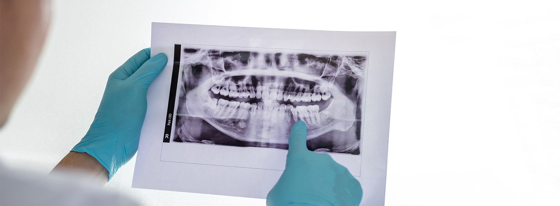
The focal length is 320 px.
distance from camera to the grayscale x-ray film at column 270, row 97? Approx. 400 millimetres
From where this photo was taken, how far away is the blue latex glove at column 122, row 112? Approx. 405 millimetres
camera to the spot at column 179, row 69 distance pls Approx. 417 millimetres
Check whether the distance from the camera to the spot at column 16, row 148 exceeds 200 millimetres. Yes
